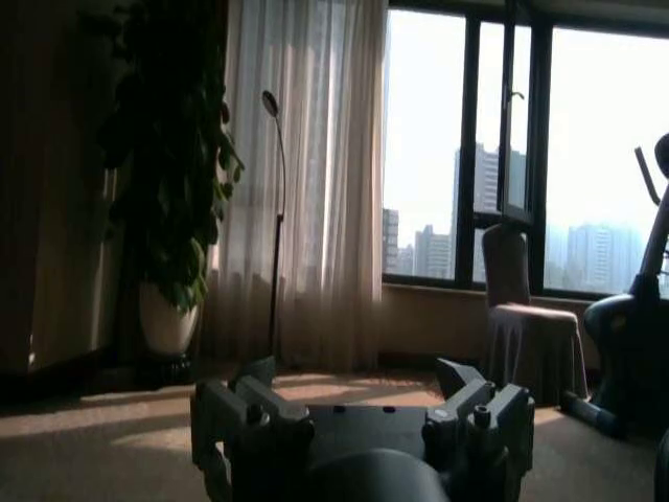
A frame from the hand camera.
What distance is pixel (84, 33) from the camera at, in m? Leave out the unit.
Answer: 1.725
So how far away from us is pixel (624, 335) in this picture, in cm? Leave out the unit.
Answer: 178.6
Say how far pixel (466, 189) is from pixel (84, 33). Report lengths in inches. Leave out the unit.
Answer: 103.5
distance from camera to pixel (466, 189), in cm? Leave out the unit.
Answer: 279.2
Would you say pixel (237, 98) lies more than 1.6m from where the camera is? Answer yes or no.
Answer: yes
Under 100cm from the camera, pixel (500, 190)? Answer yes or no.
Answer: no
